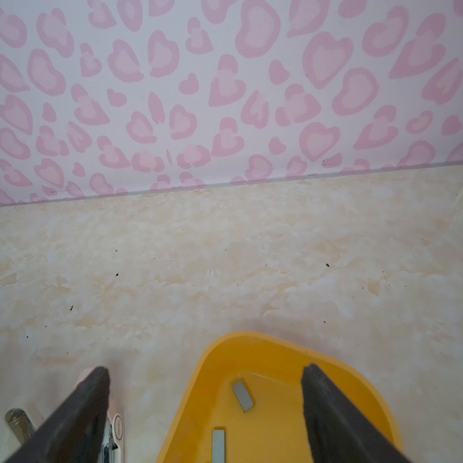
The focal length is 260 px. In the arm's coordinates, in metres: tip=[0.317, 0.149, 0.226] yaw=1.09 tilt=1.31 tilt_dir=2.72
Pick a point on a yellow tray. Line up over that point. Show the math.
Yellow tray: pixel (265, 433)
Going straight down, the gripper lands: below the image
Gap right in the image ≈ 0.020 m
Gap up in the image ≈ 0.027 m
Image right, in the arm's axes = (cos(yaw), sin(yaw)) = (cos(1.09), sin(1.09)) = (0.462, 0.887)
Image up, in the arm's axes = (-sin(yaw), cos(yaw)) = (-0.887, 0.462)
Move = gap right · image right + gap up · image up = 0.020 · (0.462, 0.887) + 0.027 · (-0.887, 0.462) = (-0.015, 0.030) m
Goal = tip + move = (0.317, 0.149) + (-0.015, 0.030) = (0.302, 0.179) m
Distance to move = √((-0.015)² + 0.030²) = 0.034 m
Lined up before the move (within 0.02 m)? 0.034 ≥ 0.02, so no
